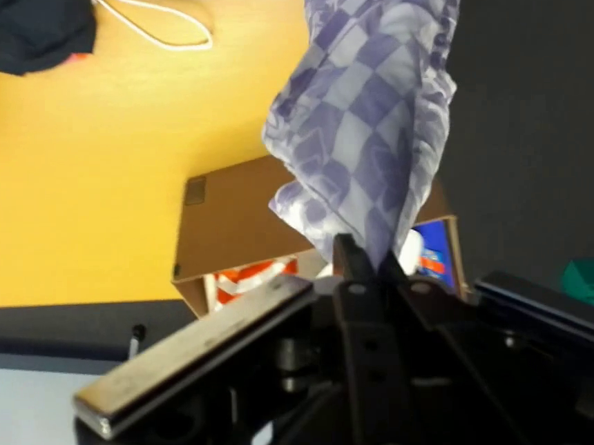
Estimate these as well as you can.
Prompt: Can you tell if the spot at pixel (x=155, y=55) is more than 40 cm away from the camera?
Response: yep

